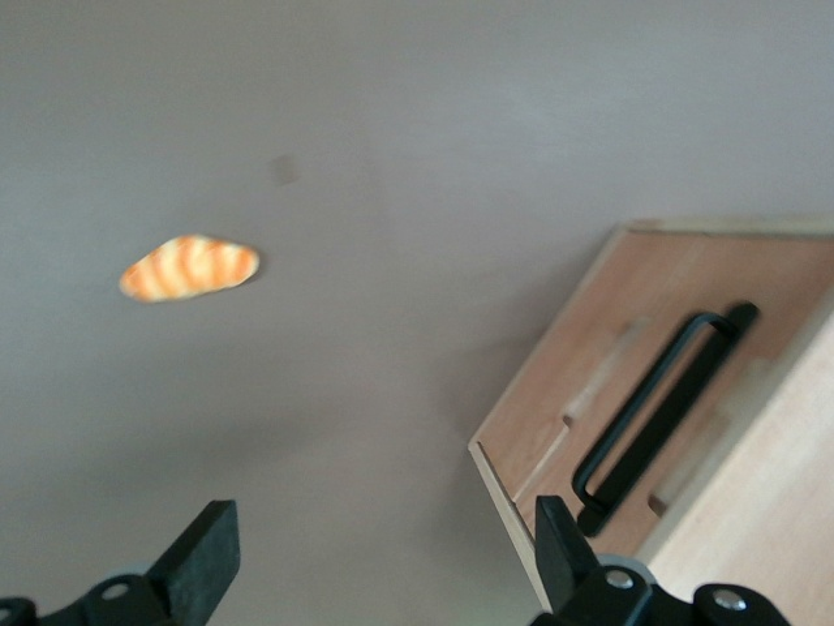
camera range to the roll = 53.3cm
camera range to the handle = 37.0cm
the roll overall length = 14.3cm
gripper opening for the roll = 6.5cm
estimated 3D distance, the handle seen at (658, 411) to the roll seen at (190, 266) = 46.5cm
